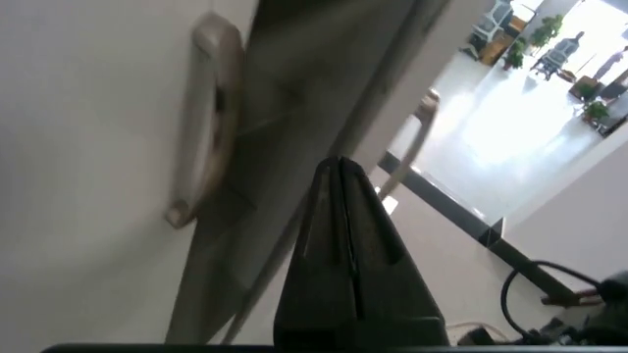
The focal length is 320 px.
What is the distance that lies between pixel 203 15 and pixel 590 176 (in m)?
1.36

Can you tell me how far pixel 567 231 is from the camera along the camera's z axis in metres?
1.11

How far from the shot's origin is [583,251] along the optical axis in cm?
108.6

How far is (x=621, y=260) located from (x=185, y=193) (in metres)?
1.41

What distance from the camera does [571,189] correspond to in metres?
1.09

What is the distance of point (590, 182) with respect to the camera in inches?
41.83

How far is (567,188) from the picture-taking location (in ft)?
3.61

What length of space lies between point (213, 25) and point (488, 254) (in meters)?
1.47

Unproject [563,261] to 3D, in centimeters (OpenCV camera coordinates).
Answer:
(88.9, 28.6, 112.5)

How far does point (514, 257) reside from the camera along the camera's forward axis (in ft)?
4.04

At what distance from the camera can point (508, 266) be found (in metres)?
1.29

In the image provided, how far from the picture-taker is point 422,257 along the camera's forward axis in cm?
114.5

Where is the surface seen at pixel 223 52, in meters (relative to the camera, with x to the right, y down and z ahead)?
(-0.027, -0.038, 0.095)
